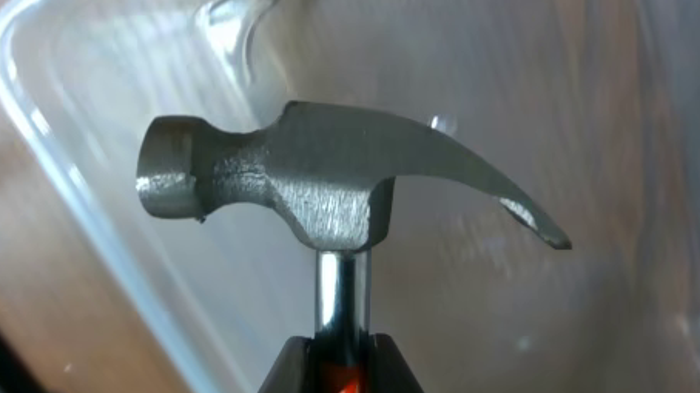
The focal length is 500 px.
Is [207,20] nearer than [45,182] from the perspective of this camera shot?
Yes

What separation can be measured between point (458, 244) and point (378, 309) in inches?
2.25

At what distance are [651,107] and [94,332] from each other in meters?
0.329

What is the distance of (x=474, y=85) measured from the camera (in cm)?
20.4

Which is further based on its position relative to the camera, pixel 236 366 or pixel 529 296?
pixel 236 366

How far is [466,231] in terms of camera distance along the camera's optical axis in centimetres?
23.4

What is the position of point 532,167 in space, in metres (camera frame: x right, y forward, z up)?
(0.077, 0.215, 0.012)

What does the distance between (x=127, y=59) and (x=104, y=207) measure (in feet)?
0.285

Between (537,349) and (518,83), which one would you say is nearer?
(518,83)

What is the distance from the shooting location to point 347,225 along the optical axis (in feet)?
0.250

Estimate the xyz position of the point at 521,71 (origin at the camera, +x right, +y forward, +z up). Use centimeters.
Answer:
(6.7, 19.8, 4.9)

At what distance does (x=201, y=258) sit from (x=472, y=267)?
0.467ft

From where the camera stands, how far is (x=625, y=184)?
21.1cm

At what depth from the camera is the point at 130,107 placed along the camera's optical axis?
0.236m

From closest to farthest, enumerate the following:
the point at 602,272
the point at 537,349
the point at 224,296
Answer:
1. the point at 602,272
2. the point at 537,349
3. the point at 224,296

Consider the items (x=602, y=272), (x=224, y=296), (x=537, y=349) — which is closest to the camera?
(x=602, y=272)

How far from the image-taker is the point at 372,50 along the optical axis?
0.670 ft

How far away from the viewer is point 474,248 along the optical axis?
0.237 meters

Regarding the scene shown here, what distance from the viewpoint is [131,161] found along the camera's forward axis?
250 millimetres

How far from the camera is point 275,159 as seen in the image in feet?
0.245

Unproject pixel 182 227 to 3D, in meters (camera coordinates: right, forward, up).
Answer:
(-0.089, 0.263, -0.016)

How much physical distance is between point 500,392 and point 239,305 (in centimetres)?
15.0

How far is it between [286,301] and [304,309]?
11mm
